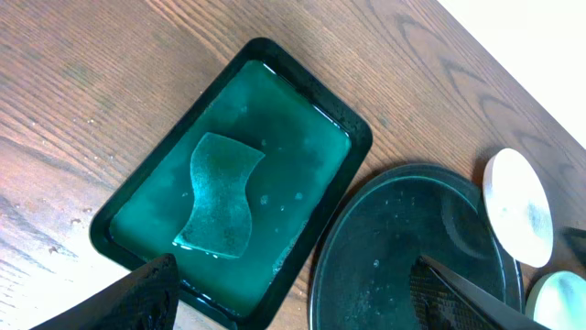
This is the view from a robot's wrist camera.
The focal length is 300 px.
What's the remaining forward stroke to the green cloth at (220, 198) in cm? A rough figure will do. -> 20 cm forward.
In this wrist-cam shot, is the green cloth on the left or the right side of the fingers? -> Left, judging by the image.
